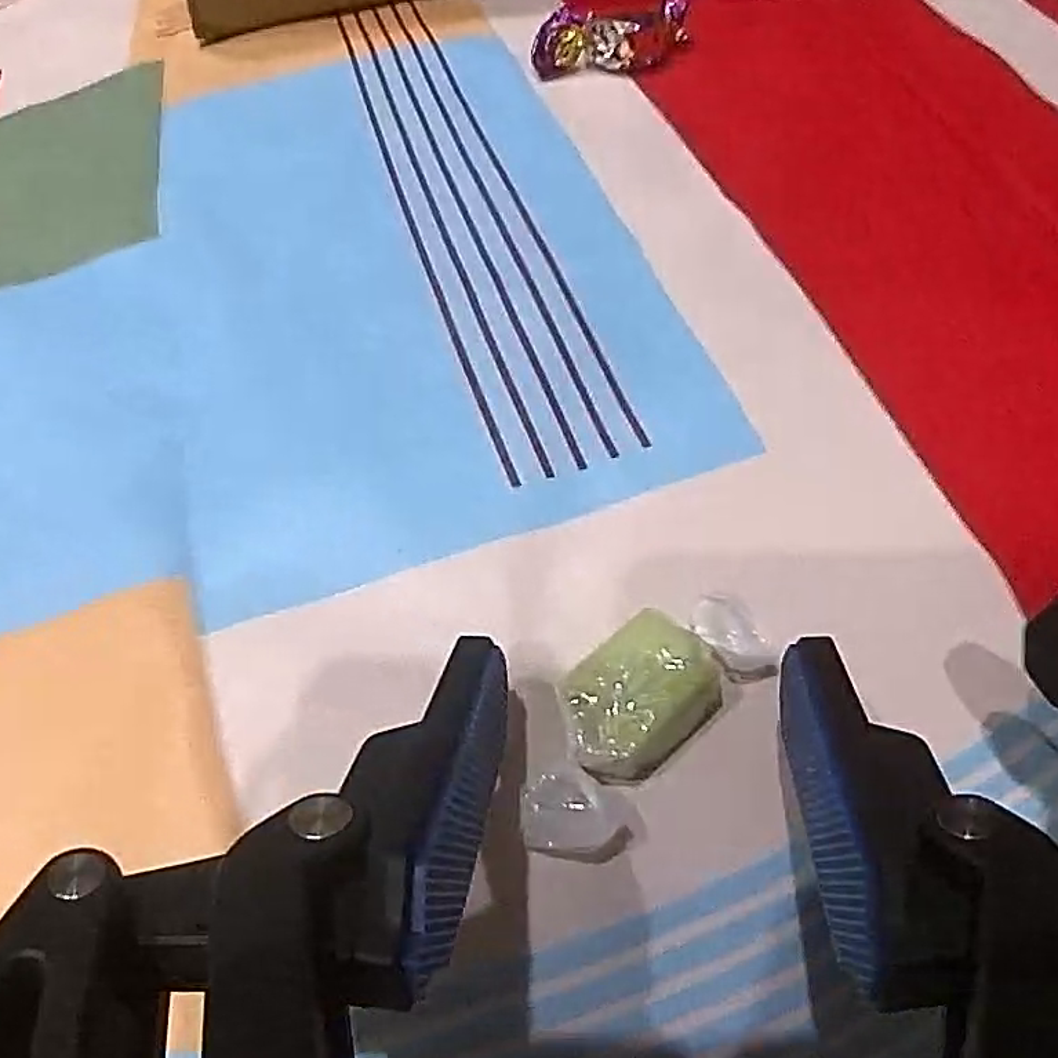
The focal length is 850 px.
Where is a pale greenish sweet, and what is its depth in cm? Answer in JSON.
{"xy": [649, 686], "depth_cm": 12.7}
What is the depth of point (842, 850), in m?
0.080
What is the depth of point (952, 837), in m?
0.073
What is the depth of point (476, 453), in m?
0.158
